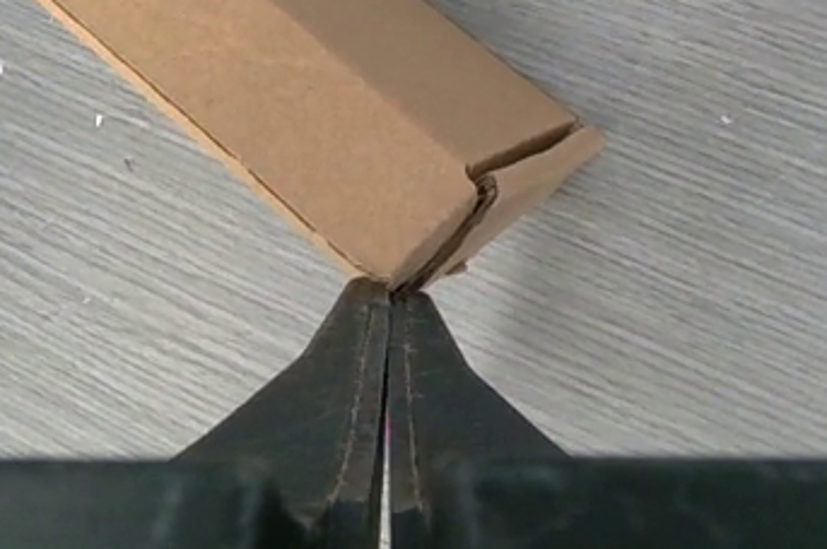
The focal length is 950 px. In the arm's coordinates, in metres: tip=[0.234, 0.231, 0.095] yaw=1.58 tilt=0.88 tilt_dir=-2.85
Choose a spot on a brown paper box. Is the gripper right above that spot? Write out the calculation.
Brown paper box: pixel (338, 92)
Going straight down, the gripper lands at: (498, 257)
Offset right in the image ≈ -0.004 m
Offset up in the image ≈ 0.033 m
Image right, in the arm's axes = (cos(yaw), sin(yaw)) = (cos(1.58), sin(1.58)) = (-0.009, 1.000)
Image up, in the arm's axes = (-sin(yaw), cos(yaw)) = (-1.000, -0.009)
Move = offset right × image right + offset up × image up = -0.004 × (-0.009, 1.000) + 0.033 × (-1.000, -0.009) = (-0.033, -0.004) m
Target = tip + move = (0.234, 0.231) + (-0.033, -0.004) = (0.201, 0.227) m
Distance to move = √((-0.033)² + (-0.004)²) = 0.033 m
Lined up (within 0.02 m)? 0.033 ≥ 0.02, so no
